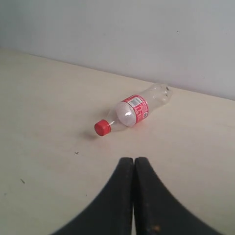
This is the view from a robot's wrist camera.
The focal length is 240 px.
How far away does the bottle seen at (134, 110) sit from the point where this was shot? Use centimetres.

Close to 52.8 centimetres.

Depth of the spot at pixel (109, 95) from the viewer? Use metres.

0.689 metres or so.

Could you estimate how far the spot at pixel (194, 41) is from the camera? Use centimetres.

I'd estimate 64.9 centimetres.

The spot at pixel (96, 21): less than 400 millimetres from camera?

No.

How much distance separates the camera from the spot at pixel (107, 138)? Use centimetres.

The camera is 52.9 centimetres from the spot at pixel (107, 138).

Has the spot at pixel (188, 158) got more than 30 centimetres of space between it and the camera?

Yes.

